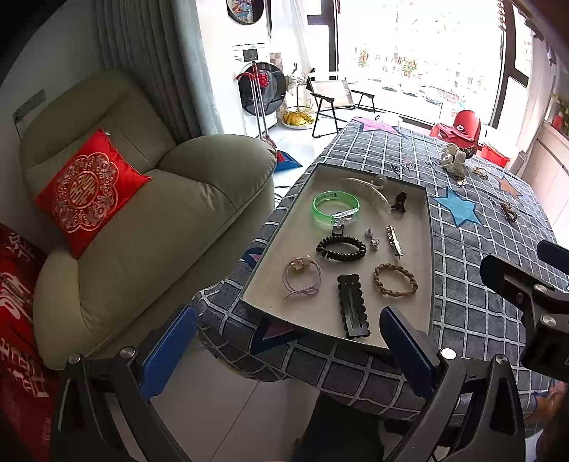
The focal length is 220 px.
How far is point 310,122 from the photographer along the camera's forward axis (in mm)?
1944

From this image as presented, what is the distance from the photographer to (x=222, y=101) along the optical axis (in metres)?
0.898

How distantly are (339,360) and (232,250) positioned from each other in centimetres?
52.8

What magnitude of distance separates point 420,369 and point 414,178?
0.449m

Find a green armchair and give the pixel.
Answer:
(135,213)

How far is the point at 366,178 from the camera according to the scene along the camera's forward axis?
1.203 feet

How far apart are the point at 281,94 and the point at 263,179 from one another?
1508 mm

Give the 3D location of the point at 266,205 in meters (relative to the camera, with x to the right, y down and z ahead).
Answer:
(-0.066, -0.124, 0.714)

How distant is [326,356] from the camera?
21.1cm

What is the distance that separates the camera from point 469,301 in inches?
8.83

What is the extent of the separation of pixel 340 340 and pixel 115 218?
72.9 cm

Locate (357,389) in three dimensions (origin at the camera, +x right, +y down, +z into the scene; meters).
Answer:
(0.073, 0.152, 0.183)

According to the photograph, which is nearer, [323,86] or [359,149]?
[359,149]

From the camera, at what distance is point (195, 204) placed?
1.744ft

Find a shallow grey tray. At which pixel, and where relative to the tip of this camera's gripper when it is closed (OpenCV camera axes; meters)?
(430, 249), offset (0.195, -0.027, 0.122)

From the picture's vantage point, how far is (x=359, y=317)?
0.750 feet

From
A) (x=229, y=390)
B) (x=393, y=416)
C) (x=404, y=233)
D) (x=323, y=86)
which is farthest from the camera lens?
(x=323, y=86)

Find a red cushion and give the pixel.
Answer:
(89, 192)

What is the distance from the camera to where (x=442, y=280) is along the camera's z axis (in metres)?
0.252

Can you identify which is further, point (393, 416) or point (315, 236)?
point (315, 236)
